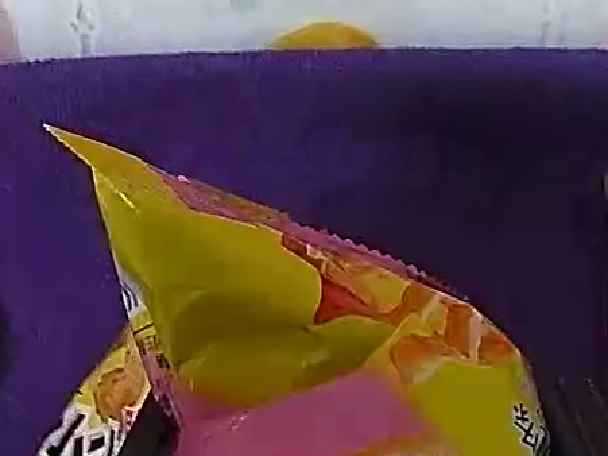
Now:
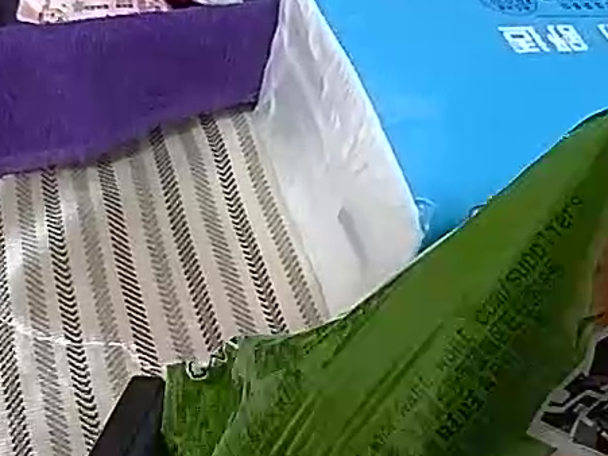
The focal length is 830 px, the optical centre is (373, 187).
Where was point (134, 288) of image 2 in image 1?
out of view
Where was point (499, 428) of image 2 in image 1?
moved
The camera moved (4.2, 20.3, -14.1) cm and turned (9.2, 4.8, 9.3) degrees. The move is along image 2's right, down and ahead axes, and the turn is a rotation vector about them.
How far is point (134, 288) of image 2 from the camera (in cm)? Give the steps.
Match in image 1: out of view, so can't triangulate
Depth ≈ 19.1 cm
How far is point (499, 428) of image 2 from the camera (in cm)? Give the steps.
Match in image 1: it moved, so can't triangulate
Depth ≈ 8.0 cm
